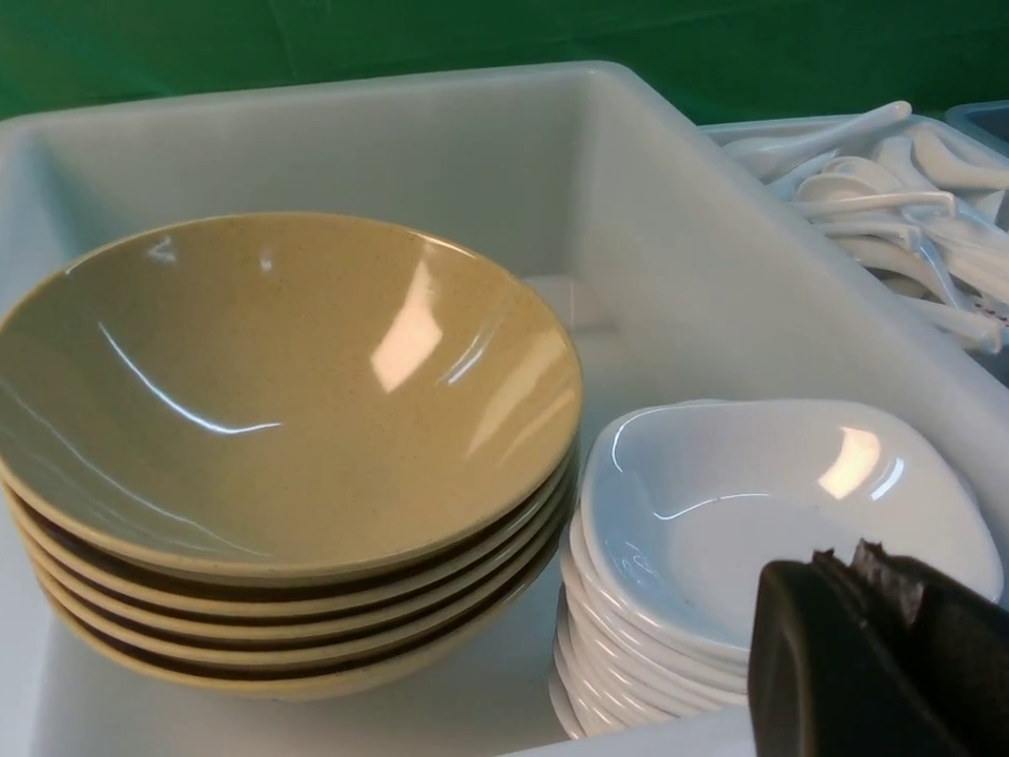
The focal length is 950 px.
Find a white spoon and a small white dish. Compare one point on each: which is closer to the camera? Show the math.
White spoon: at (765, 154), depth: about 66.4 cm
Small white dish: at (738, 485), depth: about 36.0 cm
Comparison: 36.0 < 66.4
Closer: small white dish
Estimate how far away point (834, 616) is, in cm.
10.0
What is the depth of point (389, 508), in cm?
39.2
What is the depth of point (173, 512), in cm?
37.3
